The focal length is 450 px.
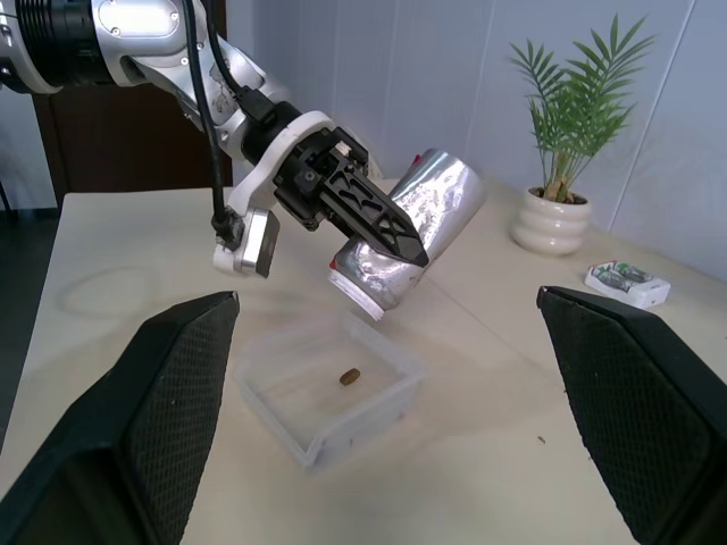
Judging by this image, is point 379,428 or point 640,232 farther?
point 640,232

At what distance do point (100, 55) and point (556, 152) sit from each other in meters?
0.56

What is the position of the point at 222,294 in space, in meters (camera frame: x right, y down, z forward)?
(-0.029, 0.005, 0.095)

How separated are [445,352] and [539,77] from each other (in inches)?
20.14

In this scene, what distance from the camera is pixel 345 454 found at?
29.5 centimetres

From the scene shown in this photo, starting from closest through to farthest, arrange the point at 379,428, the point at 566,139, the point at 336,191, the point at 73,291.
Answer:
the point at 336,191, the point at 379,428, the point at 73,291, the point at 566,139

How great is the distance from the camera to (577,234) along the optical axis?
0.61 metres

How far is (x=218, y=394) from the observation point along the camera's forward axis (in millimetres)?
89

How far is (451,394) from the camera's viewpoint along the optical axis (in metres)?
0.36

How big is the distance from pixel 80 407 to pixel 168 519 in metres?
0.02

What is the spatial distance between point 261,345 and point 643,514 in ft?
1.11

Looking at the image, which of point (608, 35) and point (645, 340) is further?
point (608, 35)

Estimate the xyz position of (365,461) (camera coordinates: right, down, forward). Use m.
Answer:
(0.005, 0.125, 0.293)

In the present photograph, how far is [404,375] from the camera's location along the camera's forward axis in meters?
0.37

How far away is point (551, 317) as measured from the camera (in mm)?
99

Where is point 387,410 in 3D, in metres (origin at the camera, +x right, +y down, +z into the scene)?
(0.022, 0.102, 0.325)

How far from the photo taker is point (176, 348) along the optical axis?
0.231ft

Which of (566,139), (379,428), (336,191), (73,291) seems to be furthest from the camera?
(566,139)

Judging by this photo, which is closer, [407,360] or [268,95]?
[268,95]

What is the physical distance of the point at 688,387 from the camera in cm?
6.1

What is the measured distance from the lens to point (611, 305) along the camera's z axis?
81 millimetres

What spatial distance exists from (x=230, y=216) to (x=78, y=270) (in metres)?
0.31
